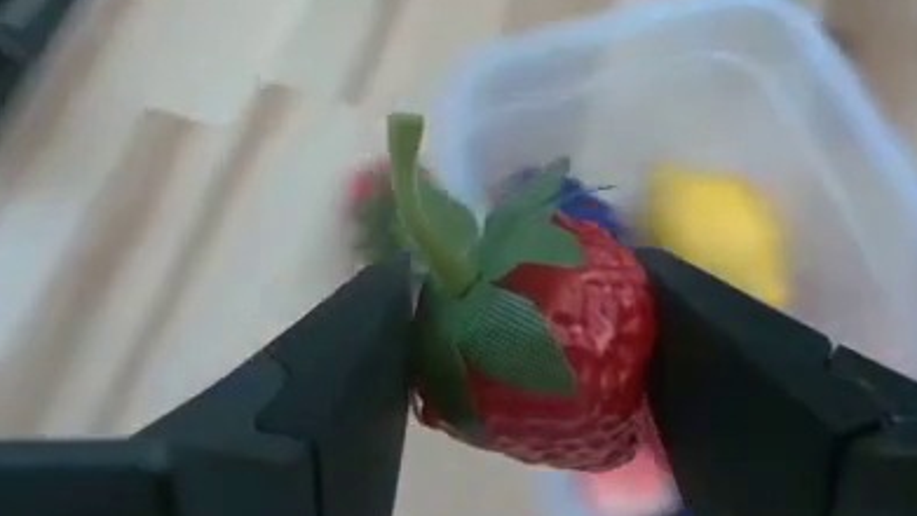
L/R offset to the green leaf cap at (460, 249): 0.9 centimetres left.
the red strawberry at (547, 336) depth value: 8.9 centimetres.
